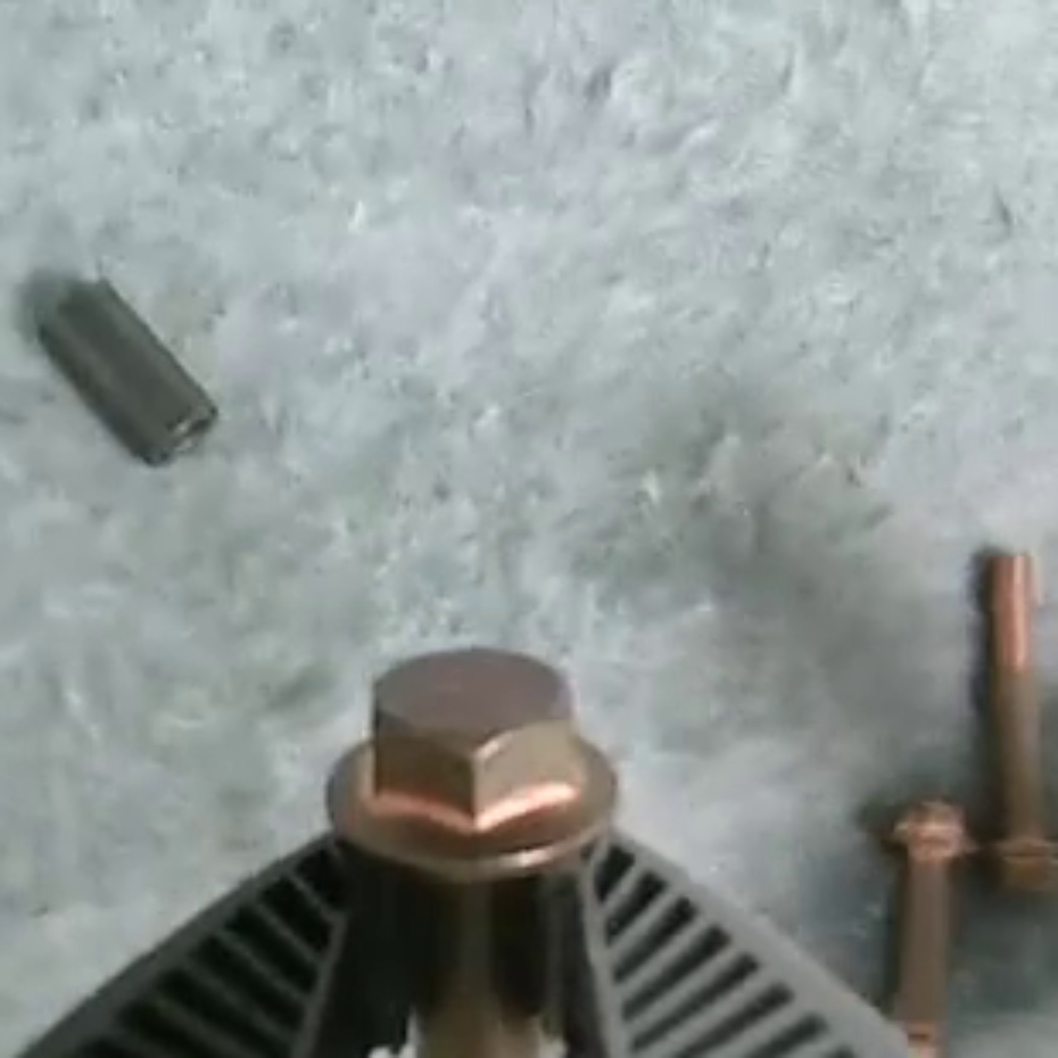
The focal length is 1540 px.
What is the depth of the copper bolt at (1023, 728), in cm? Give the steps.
Real size ≈ 7.2 cm
Edges: (1019, 554), (1028, 891)
Size in the image = √((1028 − 1019)² + (891 − 554)²) = 337 px
Distance = focal length × real size ÷ size in the image = 1540 × 7.2 ÷ 337 = 32.9 cm
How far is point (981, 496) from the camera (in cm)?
33.6
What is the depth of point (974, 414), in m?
0.34
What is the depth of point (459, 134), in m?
0.33
